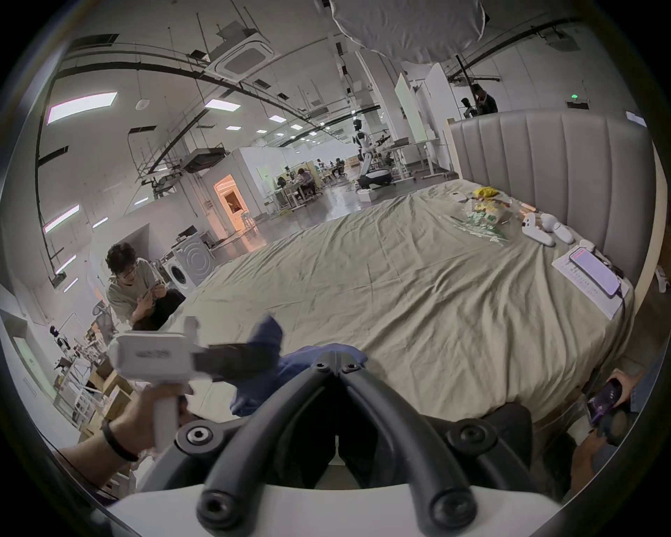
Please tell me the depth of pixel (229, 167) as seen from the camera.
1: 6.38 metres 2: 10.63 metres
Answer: 1
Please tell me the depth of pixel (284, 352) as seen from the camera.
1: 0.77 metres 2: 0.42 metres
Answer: 2
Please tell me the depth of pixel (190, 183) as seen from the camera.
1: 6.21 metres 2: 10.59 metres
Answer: 1
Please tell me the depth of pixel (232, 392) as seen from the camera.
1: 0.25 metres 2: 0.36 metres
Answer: 2
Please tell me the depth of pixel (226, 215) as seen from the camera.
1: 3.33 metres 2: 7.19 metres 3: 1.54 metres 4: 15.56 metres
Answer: 2
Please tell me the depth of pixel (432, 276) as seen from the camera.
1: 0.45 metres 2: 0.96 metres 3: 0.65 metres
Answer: 1
